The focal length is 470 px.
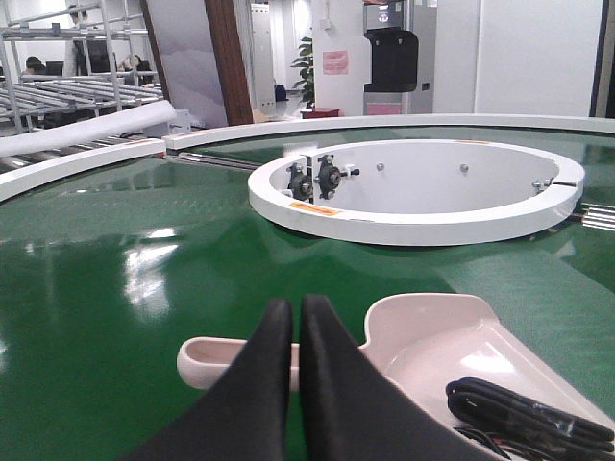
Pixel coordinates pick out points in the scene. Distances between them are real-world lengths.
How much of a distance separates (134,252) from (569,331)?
20.79 inches

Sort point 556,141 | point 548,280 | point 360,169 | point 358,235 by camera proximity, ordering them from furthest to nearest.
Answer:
1. point 556,141
2. point 360,169
3. point 358,235
4. point 548,280

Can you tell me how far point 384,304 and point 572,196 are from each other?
0.46 metres

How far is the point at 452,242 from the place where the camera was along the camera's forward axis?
0.62 metres

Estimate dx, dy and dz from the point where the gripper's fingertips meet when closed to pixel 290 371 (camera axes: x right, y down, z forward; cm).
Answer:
(-0.1, 0.0, -3.2)

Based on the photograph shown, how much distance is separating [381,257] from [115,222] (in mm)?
452

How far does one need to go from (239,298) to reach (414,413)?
465mm

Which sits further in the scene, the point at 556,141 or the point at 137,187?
the point at 556,141

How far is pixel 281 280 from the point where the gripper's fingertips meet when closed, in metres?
0.44

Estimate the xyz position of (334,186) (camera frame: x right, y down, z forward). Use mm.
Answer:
(94, -52, 1120)

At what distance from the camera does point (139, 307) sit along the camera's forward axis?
51.4 centimetres

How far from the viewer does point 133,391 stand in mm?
385

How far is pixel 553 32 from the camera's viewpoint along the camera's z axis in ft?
10.71

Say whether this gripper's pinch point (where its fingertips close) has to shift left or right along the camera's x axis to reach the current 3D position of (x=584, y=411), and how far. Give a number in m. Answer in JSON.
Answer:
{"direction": "right", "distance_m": 0.203}

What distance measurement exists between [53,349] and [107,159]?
866 millimetres

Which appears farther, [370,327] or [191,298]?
[191,298]

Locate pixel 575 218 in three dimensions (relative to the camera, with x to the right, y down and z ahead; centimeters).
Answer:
(41.5, 1.4, 70.7)

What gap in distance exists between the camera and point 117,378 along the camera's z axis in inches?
15.79

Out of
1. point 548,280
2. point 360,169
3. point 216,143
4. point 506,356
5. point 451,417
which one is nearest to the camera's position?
point 451,417

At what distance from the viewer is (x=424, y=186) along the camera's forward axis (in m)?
1.17

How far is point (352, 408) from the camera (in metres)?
0.07

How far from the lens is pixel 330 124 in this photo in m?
1.70

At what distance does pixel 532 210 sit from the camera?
0.64 m

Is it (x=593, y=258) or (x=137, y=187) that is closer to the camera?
(x=593, y=258)

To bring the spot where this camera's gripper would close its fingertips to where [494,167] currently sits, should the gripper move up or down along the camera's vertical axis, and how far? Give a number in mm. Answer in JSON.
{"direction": "up", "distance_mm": 122}

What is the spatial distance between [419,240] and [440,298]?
20.4cm

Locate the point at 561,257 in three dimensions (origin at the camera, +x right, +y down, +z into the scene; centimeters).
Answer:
(32.3, 6.0, 57.7)
